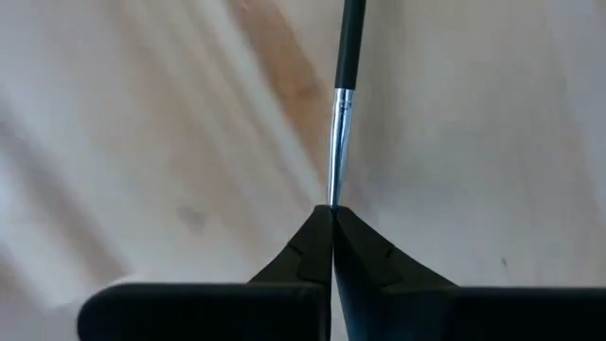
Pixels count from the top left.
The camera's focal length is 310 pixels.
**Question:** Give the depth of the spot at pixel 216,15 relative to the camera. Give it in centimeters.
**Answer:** Looks like 10.6 centimeters.

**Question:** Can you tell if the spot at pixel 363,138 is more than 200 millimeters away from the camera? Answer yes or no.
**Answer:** No

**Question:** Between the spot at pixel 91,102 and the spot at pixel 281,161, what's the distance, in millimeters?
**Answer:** 76 millimeters or so.

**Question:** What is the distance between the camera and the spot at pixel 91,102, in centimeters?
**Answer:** I'd estimate 11.5 centimeters.

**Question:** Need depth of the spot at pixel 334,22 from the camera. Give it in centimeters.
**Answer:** The depth is 10.5 centimeters.

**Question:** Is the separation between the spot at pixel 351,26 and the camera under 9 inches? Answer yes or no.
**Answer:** Yes

